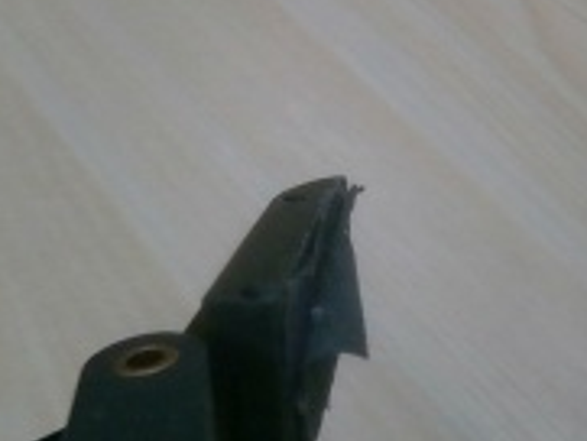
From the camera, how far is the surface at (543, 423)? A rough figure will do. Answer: 17 centimeters.
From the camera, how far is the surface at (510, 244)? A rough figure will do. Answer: 19 centimeters.
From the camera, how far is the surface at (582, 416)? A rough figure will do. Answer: 17 centimeters.
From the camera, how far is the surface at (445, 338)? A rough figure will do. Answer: 18 centimeters.
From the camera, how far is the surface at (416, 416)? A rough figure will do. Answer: 18 centimeters.
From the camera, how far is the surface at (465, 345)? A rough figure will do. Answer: 18 centimeters.
